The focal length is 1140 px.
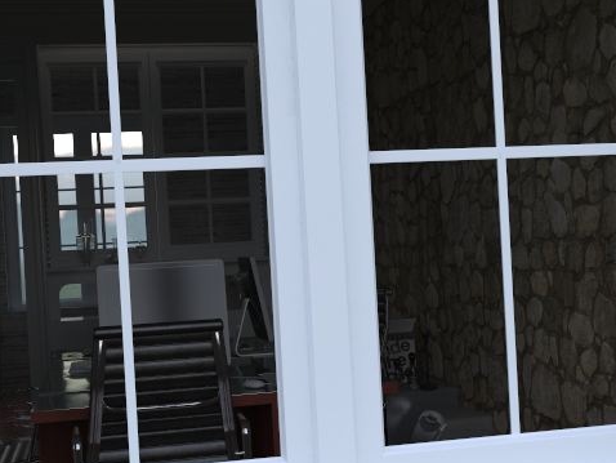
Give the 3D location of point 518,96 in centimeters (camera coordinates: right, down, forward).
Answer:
(93, -60, 503)

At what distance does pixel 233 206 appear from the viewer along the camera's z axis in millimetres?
8114

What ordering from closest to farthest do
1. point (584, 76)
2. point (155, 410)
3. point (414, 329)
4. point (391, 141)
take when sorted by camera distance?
1. point (155, 410)
2. point (584, 76)
3. point (414, 329)
4. point (391, 141)

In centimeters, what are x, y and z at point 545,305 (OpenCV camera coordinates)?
(102, 31, 484)

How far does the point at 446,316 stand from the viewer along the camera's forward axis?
20.5 feet

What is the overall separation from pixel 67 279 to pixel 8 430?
5.45 ft

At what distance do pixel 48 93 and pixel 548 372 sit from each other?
443 centimetres

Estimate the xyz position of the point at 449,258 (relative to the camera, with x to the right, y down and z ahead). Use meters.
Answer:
(0.76, 0.15, 6.15)

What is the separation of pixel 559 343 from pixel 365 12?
359cm

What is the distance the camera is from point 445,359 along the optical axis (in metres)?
6.31

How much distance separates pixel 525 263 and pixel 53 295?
12.4 feet

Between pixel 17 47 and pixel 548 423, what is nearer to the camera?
pixel 548 423

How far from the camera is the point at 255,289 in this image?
17.8 ft

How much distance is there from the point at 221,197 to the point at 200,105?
0.67m

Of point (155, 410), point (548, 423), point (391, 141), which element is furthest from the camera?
point (391, 141)

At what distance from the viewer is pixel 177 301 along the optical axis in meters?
4.41

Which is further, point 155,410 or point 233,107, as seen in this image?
point 233,107

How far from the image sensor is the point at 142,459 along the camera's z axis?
3835 millimetres

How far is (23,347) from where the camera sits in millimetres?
11138

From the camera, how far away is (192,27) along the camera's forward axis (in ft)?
25.4

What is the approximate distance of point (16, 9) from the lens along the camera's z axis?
294 inches

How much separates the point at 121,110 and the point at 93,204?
68 centimetres

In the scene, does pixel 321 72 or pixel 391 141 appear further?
pixel 391 141
